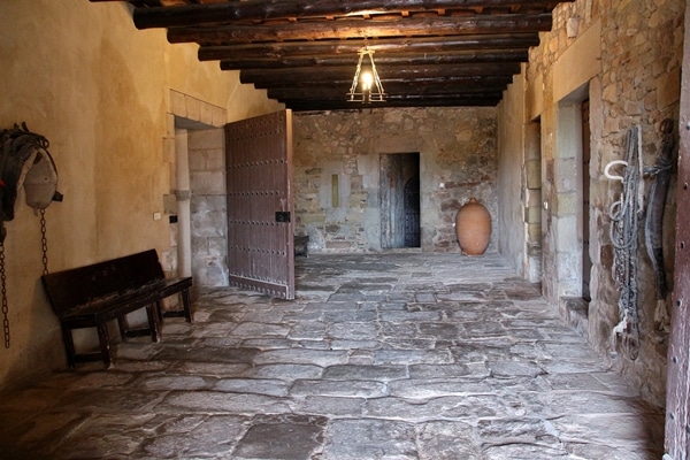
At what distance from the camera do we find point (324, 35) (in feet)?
15.5

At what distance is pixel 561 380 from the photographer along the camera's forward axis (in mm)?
2842

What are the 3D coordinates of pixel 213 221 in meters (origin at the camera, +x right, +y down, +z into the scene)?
(-1.56, -0.10, 5.97)

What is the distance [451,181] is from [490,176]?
693mm

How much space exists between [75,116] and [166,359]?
1.75m

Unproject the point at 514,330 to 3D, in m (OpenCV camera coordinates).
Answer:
(1.29, 0.77, 3.84)

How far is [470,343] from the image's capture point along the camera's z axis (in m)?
3.56

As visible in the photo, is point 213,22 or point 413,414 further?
point 213,22

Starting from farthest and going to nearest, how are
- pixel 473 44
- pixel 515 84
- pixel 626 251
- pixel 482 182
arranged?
1. pixel 482 182
2. pixel 515 84
3. pixel 473 44
4. pixel 626 251

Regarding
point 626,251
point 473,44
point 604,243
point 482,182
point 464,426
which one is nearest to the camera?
point 464,426

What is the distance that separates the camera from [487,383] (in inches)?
111

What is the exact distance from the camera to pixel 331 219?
9.30m

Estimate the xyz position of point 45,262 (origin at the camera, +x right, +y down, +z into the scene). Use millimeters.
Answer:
(-1876, 205, 3156)

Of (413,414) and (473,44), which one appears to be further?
(473,44)

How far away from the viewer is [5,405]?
8.68 ft

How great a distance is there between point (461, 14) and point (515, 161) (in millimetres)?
2841

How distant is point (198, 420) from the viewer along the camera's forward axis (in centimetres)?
242

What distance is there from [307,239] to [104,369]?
5.87 m

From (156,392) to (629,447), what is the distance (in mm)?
2319

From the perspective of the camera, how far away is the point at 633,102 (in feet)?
9.15

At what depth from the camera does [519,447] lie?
2100mm

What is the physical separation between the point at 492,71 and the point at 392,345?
419 centimetres
